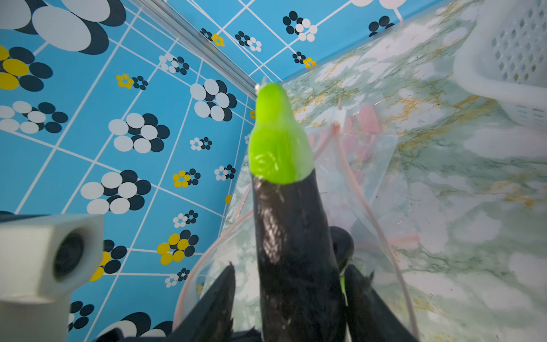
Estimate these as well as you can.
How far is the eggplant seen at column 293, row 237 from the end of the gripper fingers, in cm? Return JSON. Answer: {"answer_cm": 2.9}
